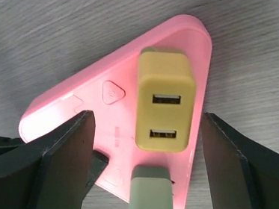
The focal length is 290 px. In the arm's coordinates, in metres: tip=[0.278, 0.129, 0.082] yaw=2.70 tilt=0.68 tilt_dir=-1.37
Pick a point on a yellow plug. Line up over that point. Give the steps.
Yellow plug: pixel (166, 101)
Going straight down, the gripper lands at: (146, 119)
Gap right in the image ≈ 0.012 m
Gap up in the image ≈ 0.014 m
Image right, in the arm's axes = (cos(yaw), sin(yaw)) = (cos(2.70), sin(2.70)) = (-0.904, 0.427)
Image up, in the arm's axes = (-sin(yaw), cos(yaw)) = (-0.427, -0.904)
Move = gap right × image right + gap up × image up = 0.012 × (-0.904, 0.427) + 0.014 × (-0.427, -0.904) = (-0.017, -0.008) m
New position = tip + move = (0.278, 0.129) + (-0.017, -0.008) = (0.261, 0.121) m
Distance to move = √((-0.017)² + (-0.008)²) = 0.019 m
Lined up before the move (within 0.02 m)? 0.019 < 0.02, so yes
